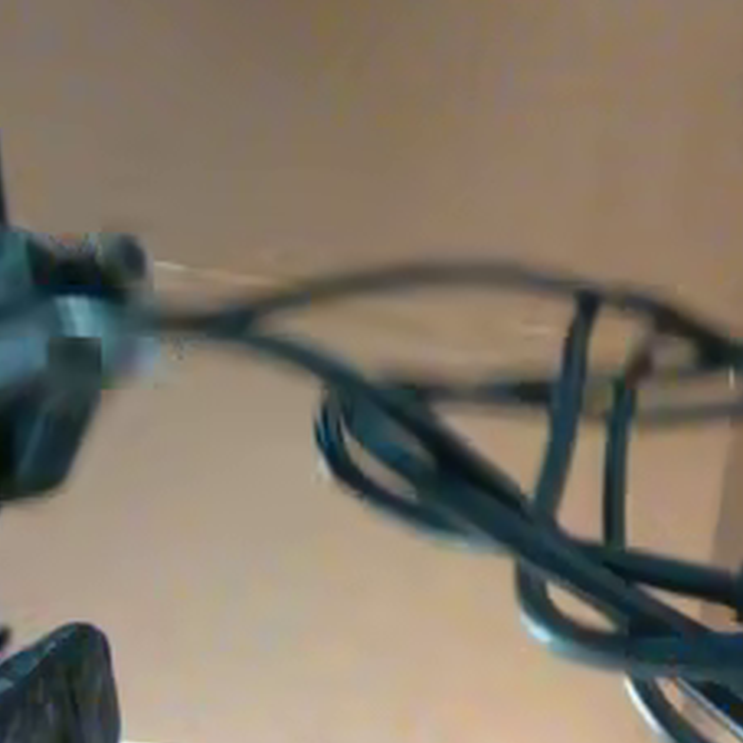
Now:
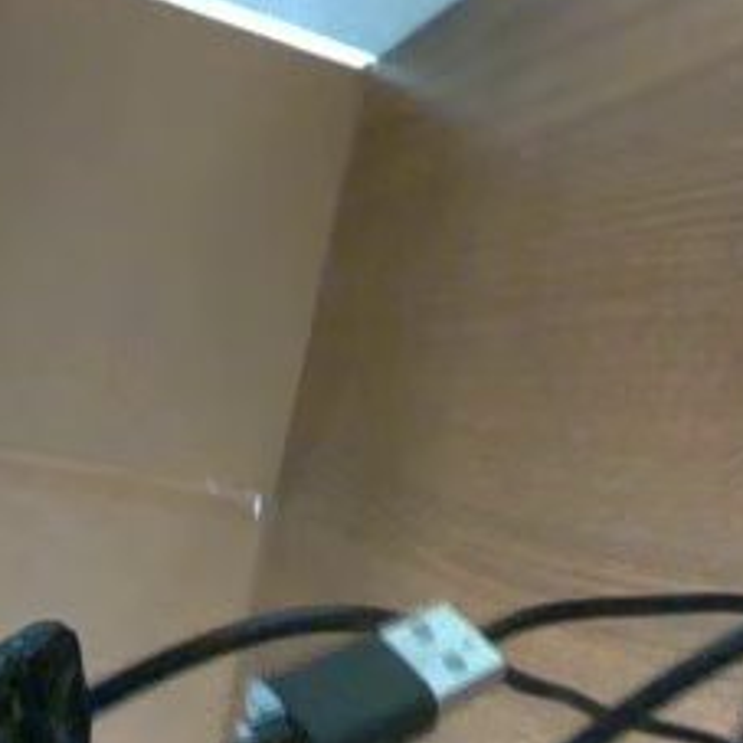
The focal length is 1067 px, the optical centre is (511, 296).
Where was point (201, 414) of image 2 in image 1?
[674, 283]
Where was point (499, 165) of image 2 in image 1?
out of view
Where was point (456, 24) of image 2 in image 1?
out of view
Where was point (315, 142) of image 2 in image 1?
out of view
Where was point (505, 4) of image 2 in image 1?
out of view
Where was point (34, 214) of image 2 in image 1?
[512, 98]
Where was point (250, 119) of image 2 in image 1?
out of view
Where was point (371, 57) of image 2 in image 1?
out of view
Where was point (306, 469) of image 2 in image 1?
out of view
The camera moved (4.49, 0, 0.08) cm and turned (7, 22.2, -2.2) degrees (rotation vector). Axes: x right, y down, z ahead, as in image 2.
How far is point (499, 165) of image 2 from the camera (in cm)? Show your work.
Same point in image 1: out of view, so can't triangulate
Estimated depth ≈ 69.7 cm
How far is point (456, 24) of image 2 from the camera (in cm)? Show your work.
Same point in image 1: out of view, so can't triangulate
Estimated depth ≈ 83.5 cm
